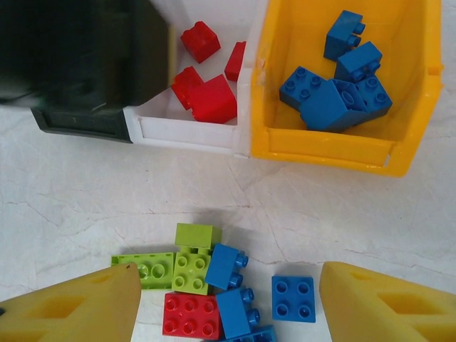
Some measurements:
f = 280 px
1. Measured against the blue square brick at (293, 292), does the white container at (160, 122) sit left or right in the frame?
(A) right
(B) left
B
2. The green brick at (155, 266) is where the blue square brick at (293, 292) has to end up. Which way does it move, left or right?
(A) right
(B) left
B
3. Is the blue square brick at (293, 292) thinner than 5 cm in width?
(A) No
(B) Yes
B
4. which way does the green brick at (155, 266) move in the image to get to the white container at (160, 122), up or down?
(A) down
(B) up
B
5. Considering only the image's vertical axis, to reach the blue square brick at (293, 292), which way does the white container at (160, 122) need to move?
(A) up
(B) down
B
